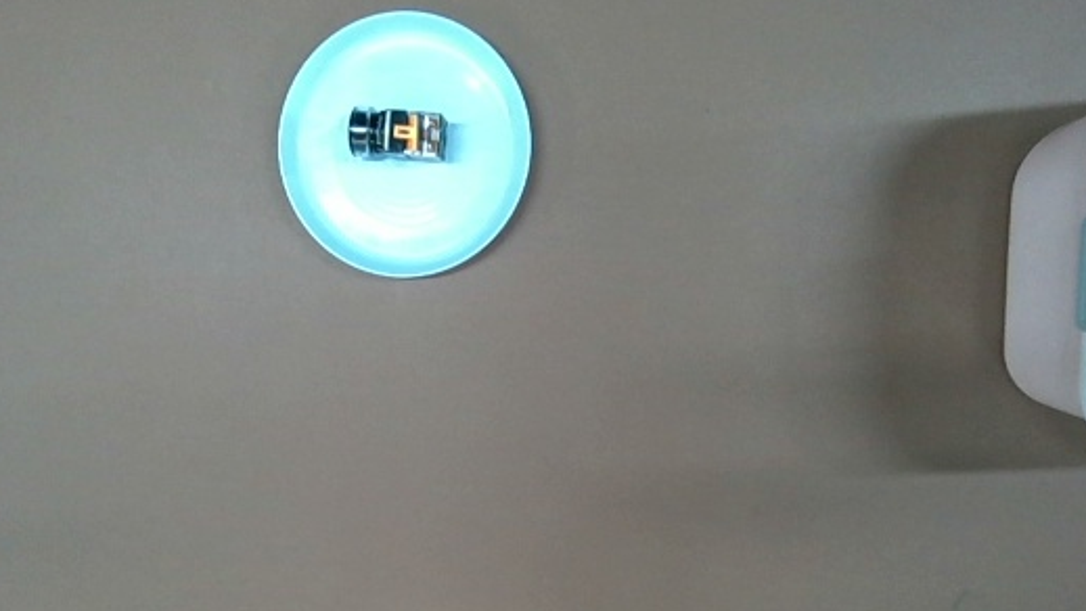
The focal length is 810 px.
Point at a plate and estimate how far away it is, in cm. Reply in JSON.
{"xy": [394, 216], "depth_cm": 60.8}
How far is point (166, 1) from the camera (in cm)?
60.0
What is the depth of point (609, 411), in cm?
62.6
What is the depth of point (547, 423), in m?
0.63
